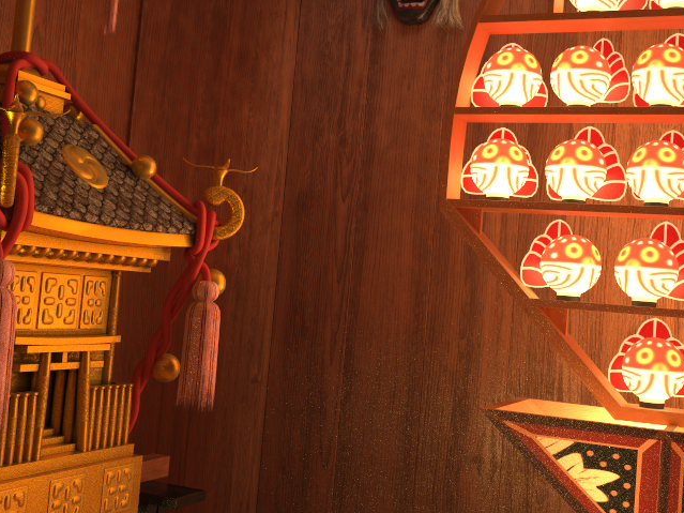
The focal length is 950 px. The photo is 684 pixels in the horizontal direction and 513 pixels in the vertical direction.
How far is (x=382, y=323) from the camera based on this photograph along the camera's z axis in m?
2.95

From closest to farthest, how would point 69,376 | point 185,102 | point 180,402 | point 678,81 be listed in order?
point 69,376 < point 180,402 < point 678,81 < point 185,102

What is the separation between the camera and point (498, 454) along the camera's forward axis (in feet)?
9.09

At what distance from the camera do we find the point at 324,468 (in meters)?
3.00

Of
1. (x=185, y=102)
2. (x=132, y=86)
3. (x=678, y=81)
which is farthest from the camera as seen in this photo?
(x=185, y=102)

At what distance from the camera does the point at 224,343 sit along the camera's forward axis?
2.86m

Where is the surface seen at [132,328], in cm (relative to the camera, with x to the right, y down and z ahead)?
(-53, 18, 245)

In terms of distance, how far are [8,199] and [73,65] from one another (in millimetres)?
1022

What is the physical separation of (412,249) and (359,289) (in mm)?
219

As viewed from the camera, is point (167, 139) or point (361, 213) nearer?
point (167, 139)

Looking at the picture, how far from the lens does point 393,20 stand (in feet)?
9.88

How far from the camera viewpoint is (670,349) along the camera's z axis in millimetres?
2010

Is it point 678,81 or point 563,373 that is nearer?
point 678,81

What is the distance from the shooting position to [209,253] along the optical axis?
276 cm

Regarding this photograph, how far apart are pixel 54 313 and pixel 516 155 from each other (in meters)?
1.11

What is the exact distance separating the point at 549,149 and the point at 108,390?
5.26ft

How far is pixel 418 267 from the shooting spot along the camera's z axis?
292 cm

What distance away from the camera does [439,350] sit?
2.87 metres

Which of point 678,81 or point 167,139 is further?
point 167,139

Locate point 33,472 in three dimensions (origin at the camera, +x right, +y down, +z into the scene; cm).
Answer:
(-47, 33, 149)

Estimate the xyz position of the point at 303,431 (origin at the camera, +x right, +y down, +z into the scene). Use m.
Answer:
(-0.12, 0.56, 3.05)

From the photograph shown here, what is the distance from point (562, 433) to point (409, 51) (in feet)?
4.81

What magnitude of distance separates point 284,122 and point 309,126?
85 mm
